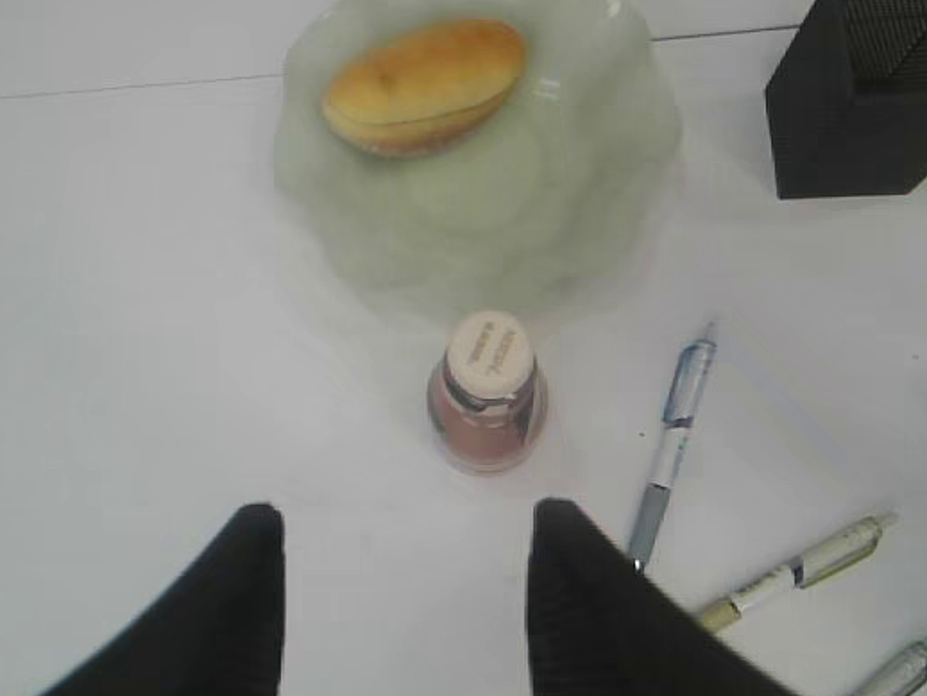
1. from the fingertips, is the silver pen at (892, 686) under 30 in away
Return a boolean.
true
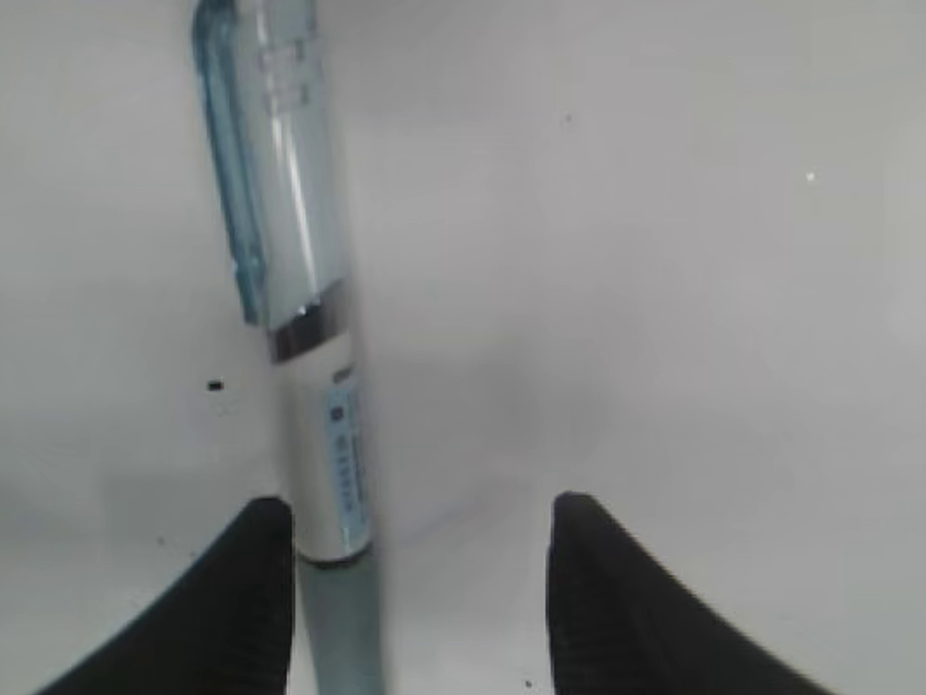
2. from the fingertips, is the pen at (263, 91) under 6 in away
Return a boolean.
true
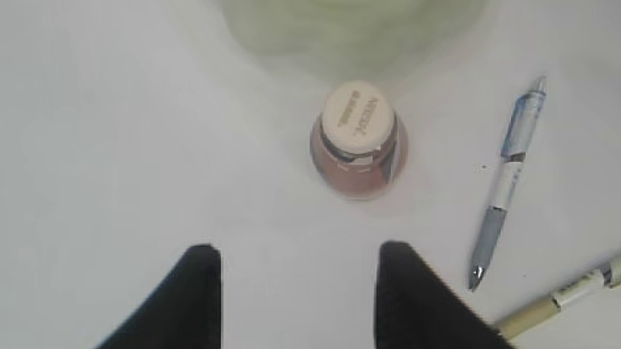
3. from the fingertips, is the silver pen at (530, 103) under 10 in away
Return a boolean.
false
